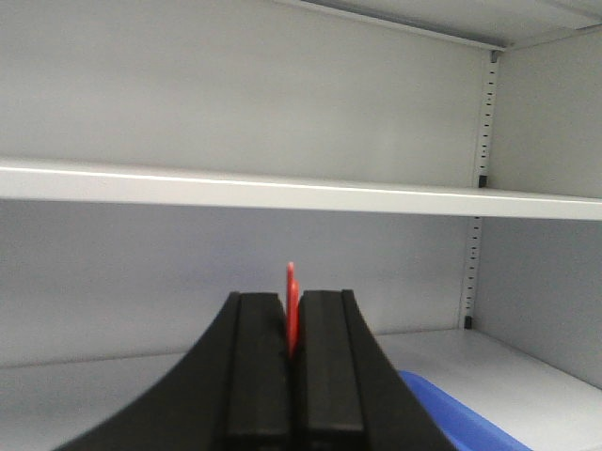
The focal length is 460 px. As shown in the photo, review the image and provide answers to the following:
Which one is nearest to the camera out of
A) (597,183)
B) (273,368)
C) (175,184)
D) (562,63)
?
(273,368)

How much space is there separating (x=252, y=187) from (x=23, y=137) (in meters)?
0.394

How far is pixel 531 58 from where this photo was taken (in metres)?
0.786

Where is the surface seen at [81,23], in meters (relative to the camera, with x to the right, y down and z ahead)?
(-0.264, -0.231, 0.591)

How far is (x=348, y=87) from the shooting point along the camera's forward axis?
0.752 metres

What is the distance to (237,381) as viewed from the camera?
8.0 centimetres

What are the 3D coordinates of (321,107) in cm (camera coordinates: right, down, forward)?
(5.1, -15.6, 73.7)

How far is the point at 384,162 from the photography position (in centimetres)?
79.5

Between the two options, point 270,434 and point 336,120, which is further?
point 336,120

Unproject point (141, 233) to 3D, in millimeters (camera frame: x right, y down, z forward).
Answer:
(-208, 40, 651)

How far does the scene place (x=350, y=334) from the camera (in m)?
0.094

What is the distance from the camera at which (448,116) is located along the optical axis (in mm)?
834

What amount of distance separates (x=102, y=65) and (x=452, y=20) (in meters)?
0.526

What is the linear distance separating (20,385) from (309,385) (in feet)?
2.011

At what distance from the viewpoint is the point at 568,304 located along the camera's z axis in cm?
72.8

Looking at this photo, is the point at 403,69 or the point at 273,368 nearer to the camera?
the point at 273,368

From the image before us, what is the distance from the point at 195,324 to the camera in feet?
2.274

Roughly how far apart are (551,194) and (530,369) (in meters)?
0.277

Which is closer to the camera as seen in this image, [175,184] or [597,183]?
[175,184]

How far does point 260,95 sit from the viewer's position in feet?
2.280

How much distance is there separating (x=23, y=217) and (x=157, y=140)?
19.4 centimetres

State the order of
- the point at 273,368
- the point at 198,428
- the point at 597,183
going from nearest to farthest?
the point at 198,428 → the point at 273,368 → the point at 597,183
